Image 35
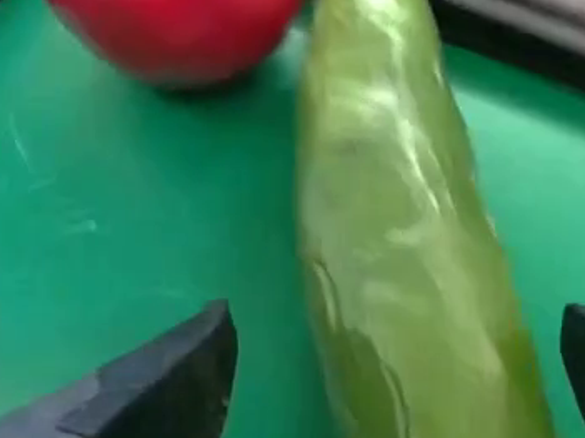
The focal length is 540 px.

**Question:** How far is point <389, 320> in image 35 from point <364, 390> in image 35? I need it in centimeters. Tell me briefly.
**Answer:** Approximately 1.4cm.

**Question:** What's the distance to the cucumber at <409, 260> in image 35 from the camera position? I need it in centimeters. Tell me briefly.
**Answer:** Roughly 10.4cm.

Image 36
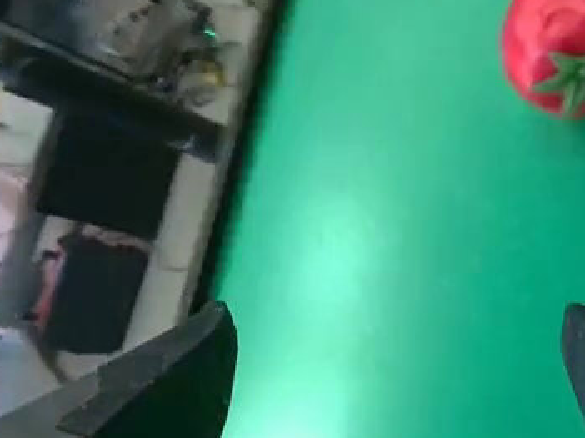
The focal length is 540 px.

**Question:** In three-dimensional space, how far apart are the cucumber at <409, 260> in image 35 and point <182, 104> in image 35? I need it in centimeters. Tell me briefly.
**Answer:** Approximately 10.0cm.

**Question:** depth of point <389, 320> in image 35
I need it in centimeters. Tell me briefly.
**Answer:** Somewhere near 10.0cm.

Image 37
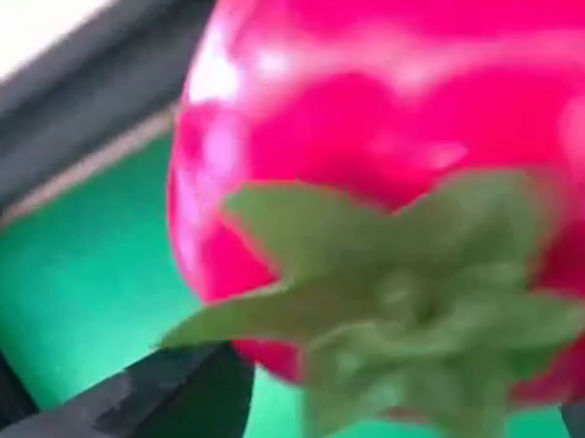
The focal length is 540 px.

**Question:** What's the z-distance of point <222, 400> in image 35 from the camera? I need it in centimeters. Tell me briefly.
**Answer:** 9.7cm or so.

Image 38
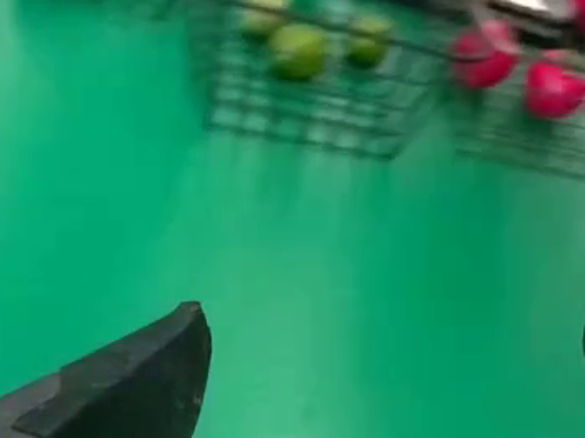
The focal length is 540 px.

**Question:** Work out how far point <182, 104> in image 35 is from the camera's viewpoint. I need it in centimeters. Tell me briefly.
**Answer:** About 17.4cm from the camera.

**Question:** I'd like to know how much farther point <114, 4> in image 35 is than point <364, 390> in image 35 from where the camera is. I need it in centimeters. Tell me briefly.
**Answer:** About 3.4cm further away.

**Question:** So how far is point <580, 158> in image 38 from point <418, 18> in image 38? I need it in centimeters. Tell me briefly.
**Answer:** roughly 26.4cm

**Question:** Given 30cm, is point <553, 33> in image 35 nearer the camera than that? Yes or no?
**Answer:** Yes

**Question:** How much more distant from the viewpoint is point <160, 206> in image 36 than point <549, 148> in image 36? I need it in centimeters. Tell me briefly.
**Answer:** Approximately 272.3cm.

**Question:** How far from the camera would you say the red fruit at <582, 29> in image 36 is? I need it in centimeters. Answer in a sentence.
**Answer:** The red fruit at <582, 29> in image 36 sits about 20.4cm away.

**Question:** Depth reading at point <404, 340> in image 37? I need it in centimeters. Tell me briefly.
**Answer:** About 6.8cm from the camera.

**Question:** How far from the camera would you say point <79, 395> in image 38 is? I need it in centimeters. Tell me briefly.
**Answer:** 7.0cm or so.

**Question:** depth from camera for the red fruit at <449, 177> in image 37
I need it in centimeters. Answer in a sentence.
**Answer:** The camera is 6.3cm from the red fruit at <449, 177> in image 37.

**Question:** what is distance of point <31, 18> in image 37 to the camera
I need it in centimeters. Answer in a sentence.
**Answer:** I'd estimate 12.1cm.

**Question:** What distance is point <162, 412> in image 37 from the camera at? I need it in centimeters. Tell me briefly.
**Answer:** Looks like 6.6cm.

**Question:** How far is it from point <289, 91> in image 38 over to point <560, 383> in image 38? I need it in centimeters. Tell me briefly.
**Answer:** Around 33.2cm, point to point.

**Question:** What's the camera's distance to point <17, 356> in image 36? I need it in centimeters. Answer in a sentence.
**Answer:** Its depth is about 427.2cm.

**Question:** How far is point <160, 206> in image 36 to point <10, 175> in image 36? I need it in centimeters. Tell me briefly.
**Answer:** About 85.9cm apart.

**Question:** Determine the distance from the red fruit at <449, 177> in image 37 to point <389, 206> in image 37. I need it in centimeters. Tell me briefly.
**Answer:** 0.8cm or so.

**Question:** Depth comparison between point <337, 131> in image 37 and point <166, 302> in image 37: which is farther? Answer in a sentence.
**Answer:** Point <166, 302> in image 37 is the farther one.

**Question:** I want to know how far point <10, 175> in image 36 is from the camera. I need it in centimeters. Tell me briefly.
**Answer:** Depth: 312.9cm.

